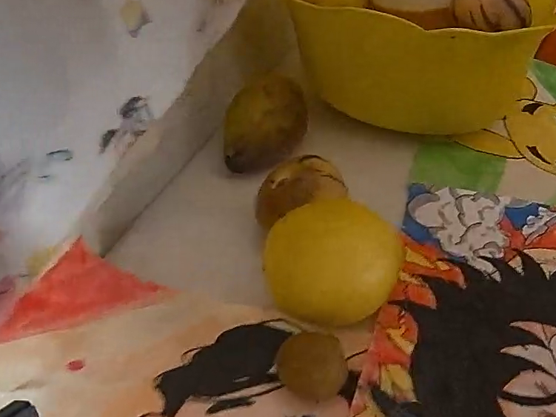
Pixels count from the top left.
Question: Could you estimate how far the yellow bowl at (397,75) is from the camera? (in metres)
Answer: 0.310

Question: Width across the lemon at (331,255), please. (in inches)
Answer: 2.3

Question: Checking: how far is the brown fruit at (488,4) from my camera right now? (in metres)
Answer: 0.263

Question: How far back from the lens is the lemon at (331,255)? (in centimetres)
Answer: 22.2

